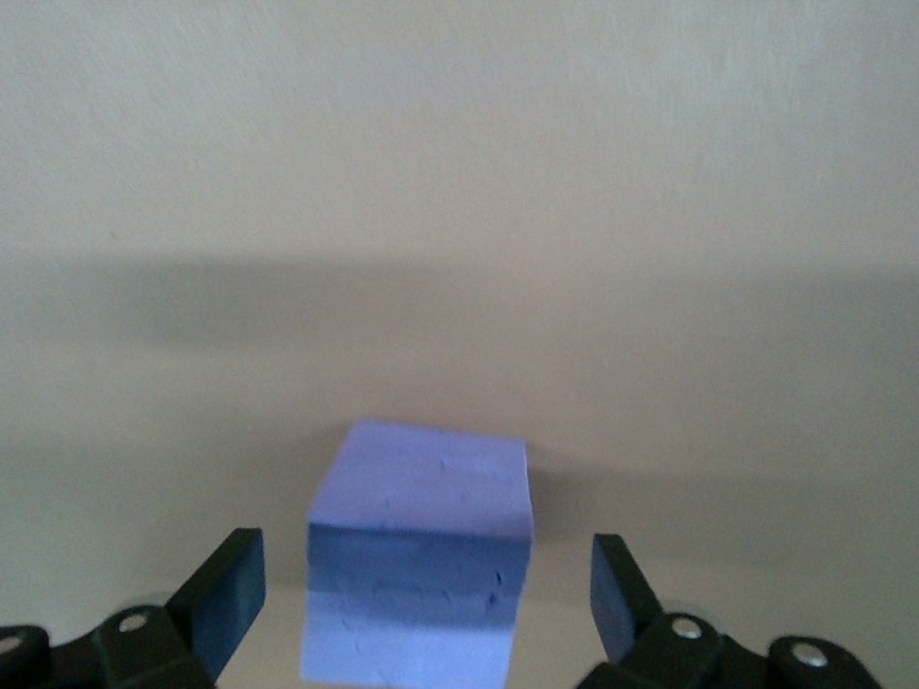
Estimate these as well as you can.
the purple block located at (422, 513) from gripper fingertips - 2.2 cm
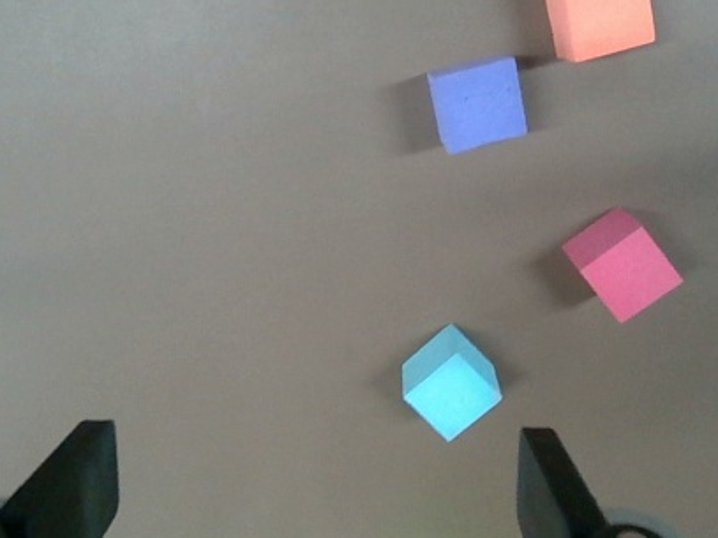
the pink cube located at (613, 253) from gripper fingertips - 42.9 cm
